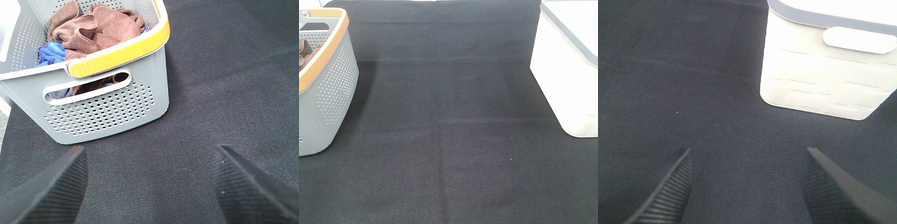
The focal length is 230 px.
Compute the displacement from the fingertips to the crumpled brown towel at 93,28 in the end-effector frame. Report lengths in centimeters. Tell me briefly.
10.7cm left, 4.5cm up and 39.7cm forward, relative to the hand.
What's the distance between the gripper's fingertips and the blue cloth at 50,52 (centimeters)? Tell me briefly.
About 43.8cm.
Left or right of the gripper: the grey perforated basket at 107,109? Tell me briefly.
Left, no doubt.
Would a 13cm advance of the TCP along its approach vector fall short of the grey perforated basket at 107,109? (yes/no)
yes
